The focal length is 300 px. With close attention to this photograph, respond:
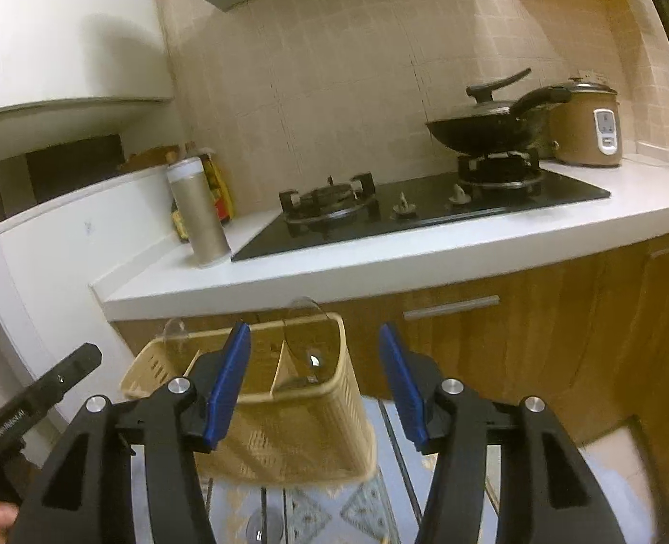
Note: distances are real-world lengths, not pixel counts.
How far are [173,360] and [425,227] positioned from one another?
1.224 feet

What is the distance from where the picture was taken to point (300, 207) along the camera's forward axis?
2.197 ft

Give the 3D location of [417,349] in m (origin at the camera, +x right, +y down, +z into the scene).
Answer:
(0.131, 0.122, 0.443)

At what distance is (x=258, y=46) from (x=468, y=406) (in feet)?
3.46

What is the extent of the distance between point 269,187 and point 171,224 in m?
0.35

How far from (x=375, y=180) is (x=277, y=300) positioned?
620mm

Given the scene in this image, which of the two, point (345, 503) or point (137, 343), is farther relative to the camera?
point (137, 343)

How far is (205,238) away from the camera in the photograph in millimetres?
500

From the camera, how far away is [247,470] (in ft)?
0.70

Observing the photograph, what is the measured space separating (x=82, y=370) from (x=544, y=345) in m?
0.61

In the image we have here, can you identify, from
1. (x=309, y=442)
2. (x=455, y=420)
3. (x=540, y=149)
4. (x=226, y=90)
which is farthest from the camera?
(x=226, y=90)

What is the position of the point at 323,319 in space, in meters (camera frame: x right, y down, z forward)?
(-0.008, 0.034, 0.207)

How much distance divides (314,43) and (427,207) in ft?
2.21

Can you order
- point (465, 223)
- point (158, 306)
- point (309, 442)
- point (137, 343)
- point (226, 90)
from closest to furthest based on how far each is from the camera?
point (309, 442), point (465, 223), point (158, 306), point (137, 343), point (226, 90)

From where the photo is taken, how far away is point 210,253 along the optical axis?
51.0cm

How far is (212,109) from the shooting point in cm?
84.7

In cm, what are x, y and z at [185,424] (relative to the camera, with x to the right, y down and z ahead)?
(-3.9, 4.2, 6.5)

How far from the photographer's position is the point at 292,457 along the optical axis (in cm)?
19.3

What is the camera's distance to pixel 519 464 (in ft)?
0.18

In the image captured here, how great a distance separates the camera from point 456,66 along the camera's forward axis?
27.19 inches

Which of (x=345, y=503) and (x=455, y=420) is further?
(x=345, y=503)

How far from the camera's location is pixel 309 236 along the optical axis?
1.692 ft

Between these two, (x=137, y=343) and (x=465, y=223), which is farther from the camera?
(x=137, y=343)
